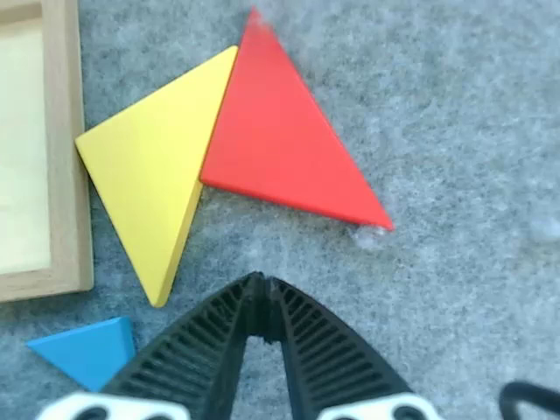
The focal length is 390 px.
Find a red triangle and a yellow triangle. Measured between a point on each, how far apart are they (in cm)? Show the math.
Red triangle: at (275, 149), depth: about 13.6 cm
Yellow triangle: at (143, 157), depth: about 13.9 cm
Offset across the image: about 4.7 cm
Depth offset = 13.9 - 13.6 = 0.3 cm
Distance = sqrt(offset across the image^2 + depth offset^2) = sqrt(4.7^2 + 0.3^2) = 4.7 cm
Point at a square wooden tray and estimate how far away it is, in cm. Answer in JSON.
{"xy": [45, 227], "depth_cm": 14.5}
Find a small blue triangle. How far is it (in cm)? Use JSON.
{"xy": [90, 353], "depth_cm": 13.0}
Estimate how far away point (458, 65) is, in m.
0.143
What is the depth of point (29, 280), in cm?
13.7
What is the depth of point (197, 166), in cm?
13.7
